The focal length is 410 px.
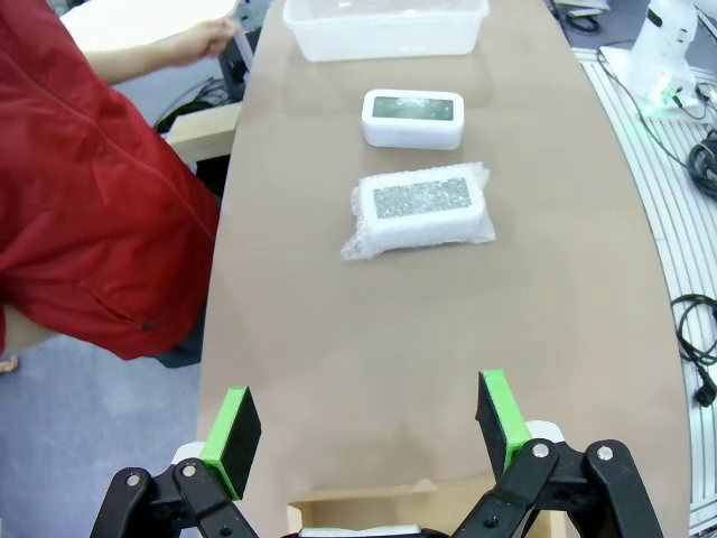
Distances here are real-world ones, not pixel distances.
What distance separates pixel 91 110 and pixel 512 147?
1.880 ft

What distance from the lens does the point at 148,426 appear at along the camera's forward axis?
1373mm

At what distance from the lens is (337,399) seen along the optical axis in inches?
17.02

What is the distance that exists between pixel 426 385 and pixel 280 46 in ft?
2.10

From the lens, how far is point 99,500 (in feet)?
4.12

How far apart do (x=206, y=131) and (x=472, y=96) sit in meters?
1.27

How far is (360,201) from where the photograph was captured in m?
0.47

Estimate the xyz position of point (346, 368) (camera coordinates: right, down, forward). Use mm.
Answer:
(-17, 103, 444)

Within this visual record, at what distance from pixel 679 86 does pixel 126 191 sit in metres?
1.08

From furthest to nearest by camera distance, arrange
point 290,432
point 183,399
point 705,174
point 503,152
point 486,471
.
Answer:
point 183,399 > point 705,174 > point 503,152 > point 290,432 > point 486,471

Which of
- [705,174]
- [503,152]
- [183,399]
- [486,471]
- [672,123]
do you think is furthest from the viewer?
[183,399]

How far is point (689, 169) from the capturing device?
0.62 metres

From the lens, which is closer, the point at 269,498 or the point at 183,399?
the point at 269,498

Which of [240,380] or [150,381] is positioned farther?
[150,381]

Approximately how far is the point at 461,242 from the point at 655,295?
0.27 m

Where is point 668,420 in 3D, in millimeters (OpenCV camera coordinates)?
(371, 176, 371)

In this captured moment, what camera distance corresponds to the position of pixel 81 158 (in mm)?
398

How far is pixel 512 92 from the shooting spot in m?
0.57

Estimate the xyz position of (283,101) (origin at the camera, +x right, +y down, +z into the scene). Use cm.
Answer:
(-12.7, -28.2, 60.9)

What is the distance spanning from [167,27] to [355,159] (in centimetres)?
68.1

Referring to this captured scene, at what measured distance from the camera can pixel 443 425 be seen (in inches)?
16.13

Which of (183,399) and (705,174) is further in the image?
(183,399)

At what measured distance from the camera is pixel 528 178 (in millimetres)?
511
